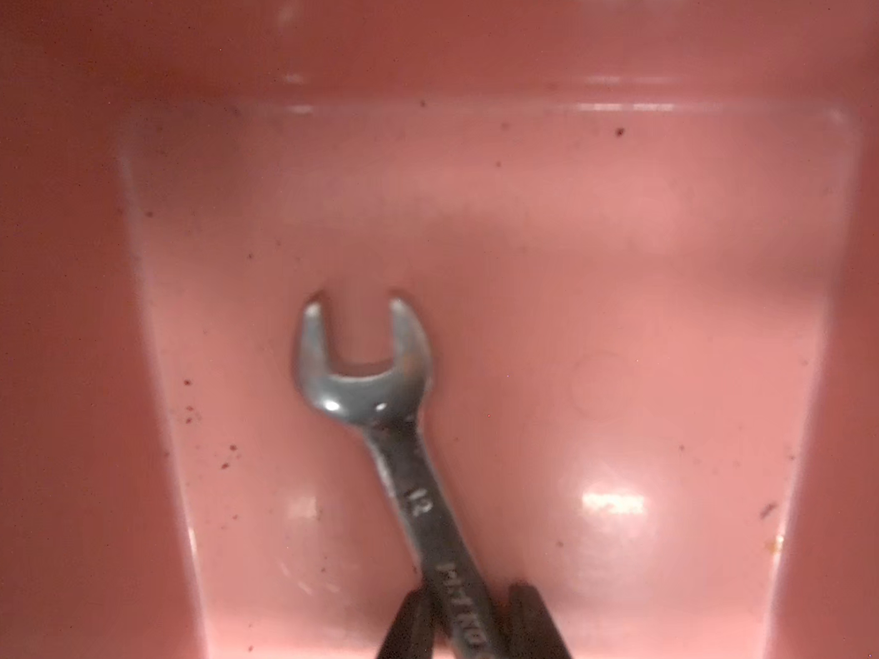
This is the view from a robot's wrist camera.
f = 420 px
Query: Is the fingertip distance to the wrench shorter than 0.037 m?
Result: No
